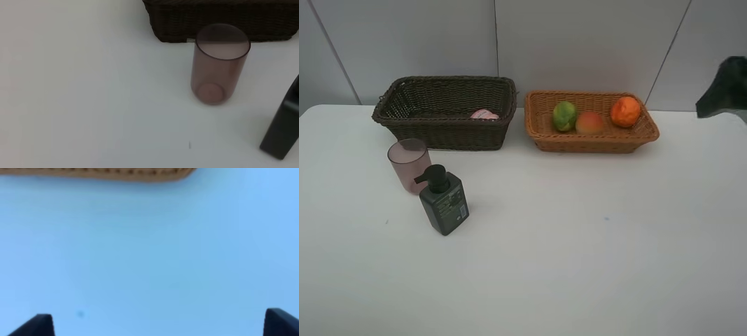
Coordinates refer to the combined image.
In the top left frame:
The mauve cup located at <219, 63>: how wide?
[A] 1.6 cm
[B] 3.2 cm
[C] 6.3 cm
[C] 6.3 cm
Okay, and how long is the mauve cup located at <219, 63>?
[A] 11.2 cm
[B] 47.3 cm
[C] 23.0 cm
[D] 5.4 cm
[A] 11.2 cm
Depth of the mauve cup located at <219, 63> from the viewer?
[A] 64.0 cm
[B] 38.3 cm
[B] 38.3 cm
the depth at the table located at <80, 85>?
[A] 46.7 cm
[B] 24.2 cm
[A] 46.7 cm
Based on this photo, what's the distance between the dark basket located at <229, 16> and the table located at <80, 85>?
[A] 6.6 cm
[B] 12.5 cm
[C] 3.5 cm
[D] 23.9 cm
[D] 23.9 cm
